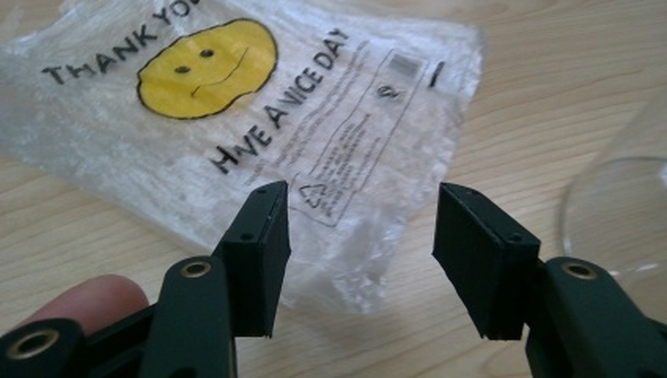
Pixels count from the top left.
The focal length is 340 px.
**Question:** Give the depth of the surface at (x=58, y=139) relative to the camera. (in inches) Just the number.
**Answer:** 6.4

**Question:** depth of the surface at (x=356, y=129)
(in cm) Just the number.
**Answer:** 17.9

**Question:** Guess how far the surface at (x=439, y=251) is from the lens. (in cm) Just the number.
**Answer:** 10.2

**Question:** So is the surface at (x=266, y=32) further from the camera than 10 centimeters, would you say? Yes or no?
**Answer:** Yes.

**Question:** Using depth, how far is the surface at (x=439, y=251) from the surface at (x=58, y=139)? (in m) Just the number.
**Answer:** 0.178

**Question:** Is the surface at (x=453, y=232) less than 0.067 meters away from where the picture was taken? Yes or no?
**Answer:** No.

